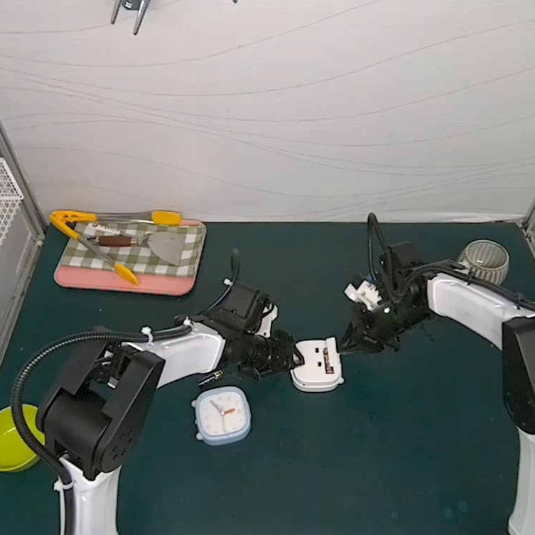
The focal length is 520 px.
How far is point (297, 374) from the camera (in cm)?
94.9
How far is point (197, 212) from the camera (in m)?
1.26
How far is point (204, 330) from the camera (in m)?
0.72
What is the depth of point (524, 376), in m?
0.56
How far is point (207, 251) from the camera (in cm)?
119.9
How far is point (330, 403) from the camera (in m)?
0.94
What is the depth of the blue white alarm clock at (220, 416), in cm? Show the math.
Edge pixels: (220, 386), (220, 446)
Actual span: about 10.2 cm
Span in the image = 446 - 386 = 60 px
Distance = focal length * actual span / span in the image = 520 * 10.2 / 60 = 88.4 cm
